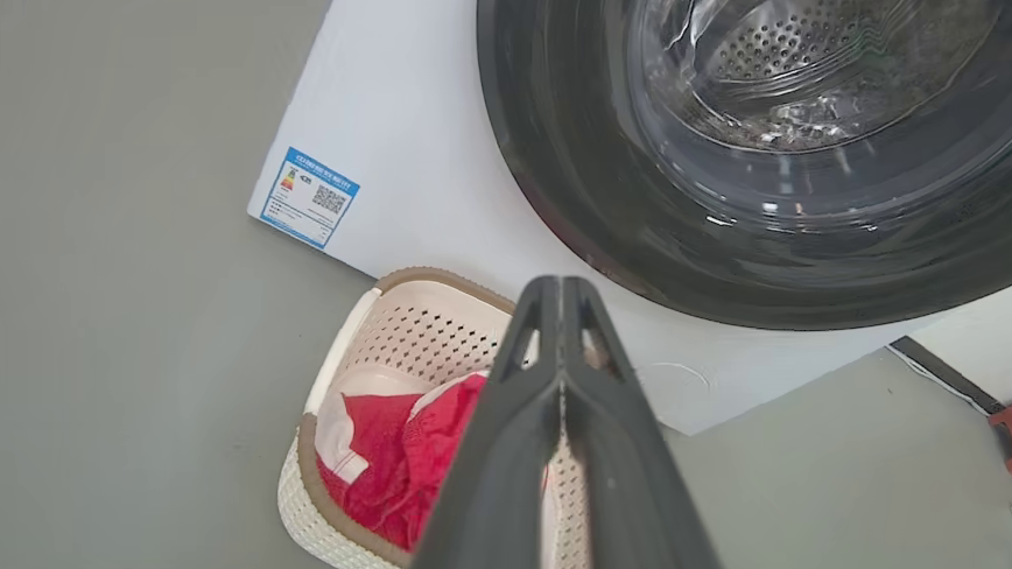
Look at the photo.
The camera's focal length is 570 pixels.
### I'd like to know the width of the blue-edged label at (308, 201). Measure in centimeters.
6.7 cm

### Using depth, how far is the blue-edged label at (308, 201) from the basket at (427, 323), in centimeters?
16.3 cm

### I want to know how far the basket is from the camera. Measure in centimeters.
51.9 cm

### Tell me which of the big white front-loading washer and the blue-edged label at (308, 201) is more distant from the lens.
The blue-edged label

